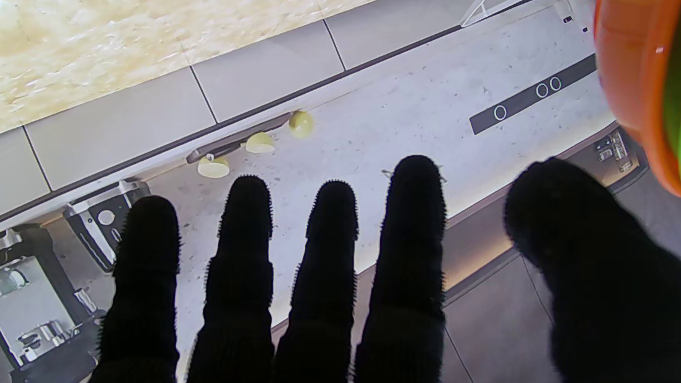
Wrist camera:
(1) How much distance separates the camera from the spot at (570, 15)? Report lengths in cm. Write numbers in words.
Solution: eighty centimetres
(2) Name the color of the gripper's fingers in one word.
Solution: Black
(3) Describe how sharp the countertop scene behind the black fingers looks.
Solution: The scene is reasonably clear but slightly soft, with fine details a little smudged.
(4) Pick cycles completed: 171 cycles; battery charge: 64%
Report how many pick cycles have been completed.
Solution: 171 pick cycles have been completed.
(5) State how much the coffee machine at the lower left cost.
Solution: I can't tell what the machine cost from a photo.
